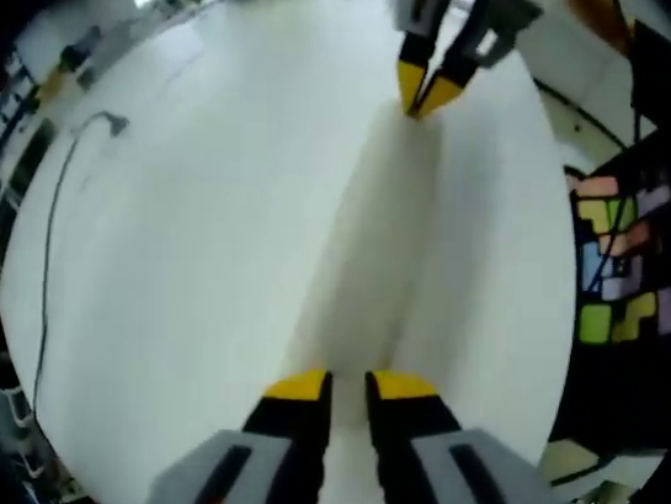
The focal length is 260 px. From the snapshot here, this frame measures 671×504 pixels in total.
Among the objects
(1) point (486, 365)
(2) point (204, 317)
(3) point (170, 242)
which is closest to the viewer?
(1) point (486, 365)

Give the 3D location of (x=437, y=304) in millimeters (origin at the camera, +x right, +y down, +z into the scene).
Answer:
(66, 34, 156)

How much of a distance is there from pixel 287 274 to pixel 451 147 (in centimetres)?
17.5

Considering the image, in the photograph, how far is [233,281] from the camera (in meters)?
0.17

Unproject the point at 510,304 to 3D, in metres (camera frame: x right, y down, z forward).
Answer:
(0.125, 0.038, 0.151)

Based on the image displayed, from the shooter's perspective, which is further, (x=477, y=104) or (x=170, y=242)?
(x=477, y=104)

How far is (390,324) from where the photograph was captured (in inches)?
5.71

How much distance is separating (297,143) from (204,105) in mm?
154

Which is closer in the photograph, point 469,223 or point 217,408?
point 217,408

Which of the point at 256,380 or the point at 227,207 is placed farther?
the point at 227,207

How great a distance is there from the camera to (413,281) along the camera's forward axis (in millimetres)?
161

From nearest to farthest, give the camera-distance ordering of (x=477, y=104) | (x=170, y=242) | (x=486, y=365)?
1. (x=486, y=365)
2. (x=170, y=242)
3. (x=477, y=104)

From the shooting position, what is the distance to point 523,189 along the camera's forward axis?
0.18 m

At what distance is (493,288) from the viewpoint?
0.16m

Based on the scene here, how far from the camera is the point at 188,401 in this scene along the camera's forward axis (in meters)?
0.14

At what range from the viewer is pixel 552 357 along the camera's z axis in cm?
13.3

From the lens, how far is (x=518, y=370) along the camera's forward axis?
0.14m

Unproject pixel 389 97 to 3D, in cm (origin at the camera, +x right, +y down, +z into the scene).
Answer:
(5.2, -15.7, 22.4)

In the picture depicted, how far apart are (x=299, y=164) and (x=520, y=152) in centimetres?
21.7

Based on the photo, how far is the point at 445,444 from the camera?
53 millimetres

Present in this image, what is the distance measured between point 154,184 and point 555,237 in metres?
0.39

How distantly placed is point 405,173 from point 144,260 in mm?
231

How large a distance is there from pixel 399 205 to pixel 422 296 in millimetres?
67
